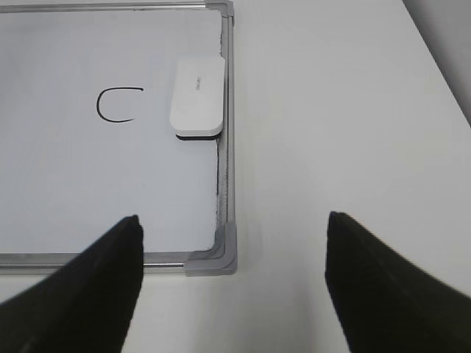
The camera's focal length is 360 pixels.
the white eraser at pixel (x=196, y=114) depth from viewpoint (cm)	41.5
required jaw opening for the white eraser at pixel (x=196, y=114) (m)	0.060
